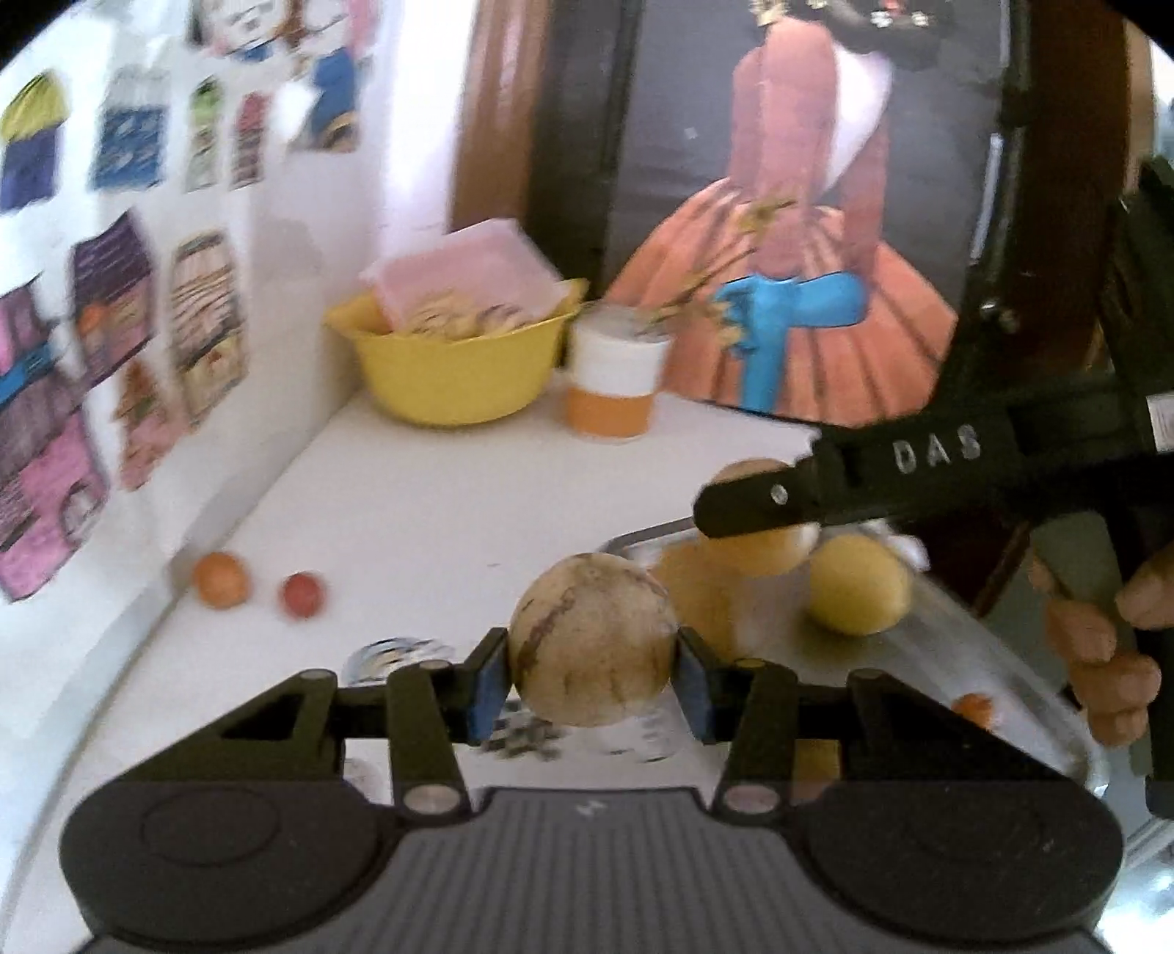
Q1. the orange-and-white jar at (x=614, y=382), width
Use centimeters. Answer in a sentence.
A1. A gripper closing on the orange-and-white jar at (x=614, y=382) needs an opening of about 8.0cm.

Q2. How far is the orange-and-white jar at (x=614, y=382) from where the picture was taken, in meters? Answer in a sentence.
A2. The camera sees the orange-and-white jar at (x=614, y=382) at a depth of 0.436m.

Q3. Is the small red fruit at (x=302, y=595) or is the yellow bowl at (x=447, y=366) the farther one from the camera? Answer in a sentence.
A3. Between the small red fruit at (x=302, y=595) and the yellow bowl at (x=447, y=366), the object deeper in the scene is the yellow bowl.

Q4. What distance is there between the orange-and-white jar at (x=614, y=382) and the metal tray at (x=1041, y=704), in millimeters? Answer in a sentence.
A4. Taking depth into account, the orange-and-white jar at (x=614, y=382) and the metal tray at (x=1041, y=704) are 395mm apart.

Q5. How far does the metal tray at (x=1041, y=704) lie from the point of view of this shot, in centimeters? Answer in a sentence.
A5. The metal tray at (x=1041, y=704) has a depth from the camera of 22.9cm.

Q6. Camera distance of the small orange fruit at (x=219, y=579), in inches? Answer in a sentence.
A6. The distance between the lens and the small orange fruit at (x=219, y=579) is 9.2in.

